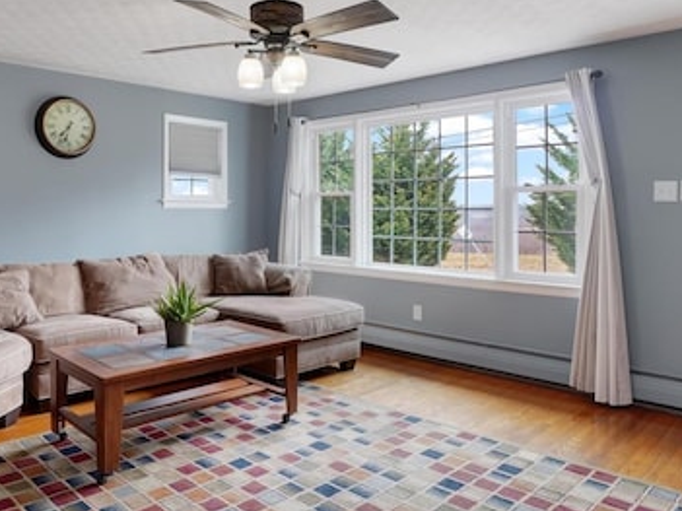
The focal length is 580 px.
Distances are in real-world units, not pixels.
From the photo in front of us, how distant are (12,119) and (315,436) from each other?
128 inches

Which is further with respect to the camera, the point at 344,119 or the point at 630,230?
the point at 344,119

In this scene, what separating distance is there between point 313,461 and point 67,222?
9.74 feet

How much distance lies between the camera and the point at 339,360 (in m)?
4.48

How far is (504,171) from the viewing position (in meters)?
4.51

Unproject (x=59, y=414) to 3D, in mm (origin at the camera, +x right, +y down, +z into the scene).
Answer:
(-1503, 840, 3059)

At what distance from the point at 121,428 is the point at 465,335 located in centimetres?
285

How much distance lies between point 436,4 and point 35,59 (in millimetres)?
2946

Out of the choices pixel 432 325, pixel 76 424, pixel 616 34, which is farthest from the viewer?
pixel 432 325

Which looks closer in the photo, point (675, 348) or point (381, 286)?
point (675, 348)

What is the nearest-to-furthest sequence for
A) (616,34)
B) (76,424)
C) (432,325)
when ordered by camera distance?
(76,424), (616,34), (432,325)

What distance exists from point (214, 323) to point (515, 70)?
114 inches

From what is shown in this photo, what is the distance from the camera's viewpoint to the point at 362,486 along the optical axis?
271 centimetres

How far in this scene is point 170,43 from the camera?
3.79m

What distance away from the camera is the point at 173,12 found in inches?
125

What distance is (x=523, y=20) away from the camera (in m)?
3.43

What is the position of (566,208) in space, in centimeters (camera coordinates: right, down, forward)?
(160, -35, 428)

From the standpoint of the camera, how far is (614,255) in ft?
12.7

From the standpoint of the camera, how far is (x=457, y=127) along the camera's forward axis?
4.83 m

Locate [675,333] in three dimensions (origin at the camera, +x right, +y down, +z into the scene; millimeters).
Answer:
(2046, 465, 3794)

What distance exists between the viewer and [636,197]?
387 cm

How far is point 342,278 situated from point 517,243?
5.67 ft
